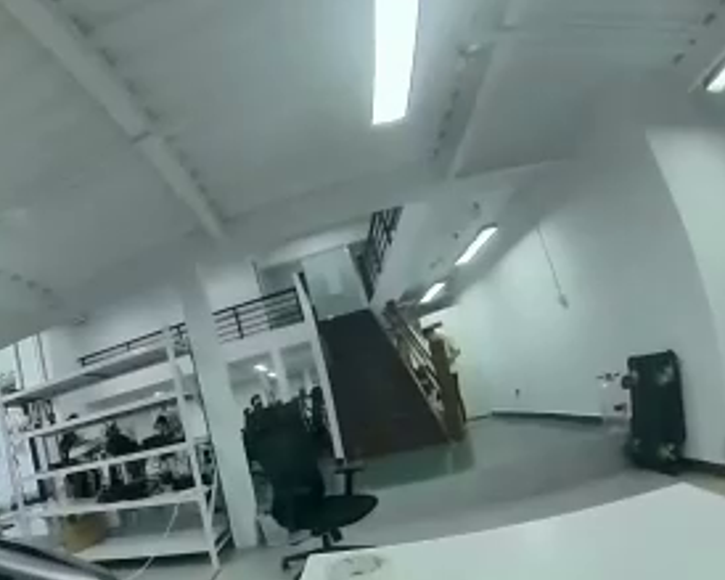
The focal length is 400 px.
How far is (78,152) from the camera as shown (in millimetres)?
1847

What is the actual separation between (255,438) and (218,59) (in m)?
1.996

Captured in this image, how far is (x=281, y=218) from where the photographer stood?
3315 millimetres

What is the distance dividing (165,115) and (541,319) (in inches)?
148.29

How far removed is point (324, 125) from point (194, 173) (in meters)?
0.862

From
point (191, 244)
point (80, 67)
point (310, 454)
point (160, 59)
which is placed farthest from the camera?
point (191, 244)

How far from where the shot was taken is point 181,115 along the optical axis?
2.039 m

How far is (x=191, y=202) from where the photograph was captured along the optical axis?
8.281 feet

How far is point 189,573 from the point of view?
2082 millimetres

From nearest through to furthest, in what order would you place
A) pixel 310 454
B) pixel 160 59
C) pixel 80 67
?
1. pixel 80 67
2. pixel 160 59
3. pixel 310 454

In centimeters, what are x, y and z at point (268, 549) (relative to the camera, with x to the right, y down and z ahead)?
(-54.9, 182.9, 244.3)

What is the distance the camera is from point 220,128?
227.7 cm

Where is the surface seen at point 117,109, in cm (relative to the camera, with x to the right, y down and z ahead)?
(-96.9, -86.9, 157.7)

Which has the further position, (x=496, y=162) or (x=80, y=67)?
(x=496, y=162)

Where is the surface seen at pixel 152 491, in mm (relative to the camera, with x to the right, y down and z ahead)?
(-1558, 1535, 2536)

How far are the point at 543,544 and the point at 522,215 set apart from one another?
13.402ft

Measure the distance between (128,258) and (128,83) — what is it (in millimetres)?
1823

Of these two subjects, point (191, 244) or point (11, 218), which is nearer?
point (11, 218)

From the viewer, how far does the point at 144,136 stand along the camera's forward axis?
5.946 ft

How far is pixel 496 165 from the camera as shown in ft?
11.664

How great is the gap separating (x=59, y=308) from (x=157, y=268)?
1.032 m

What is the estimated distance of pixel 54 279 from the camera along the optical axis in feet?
9.122

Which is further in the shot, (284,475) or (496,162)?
(496,162)
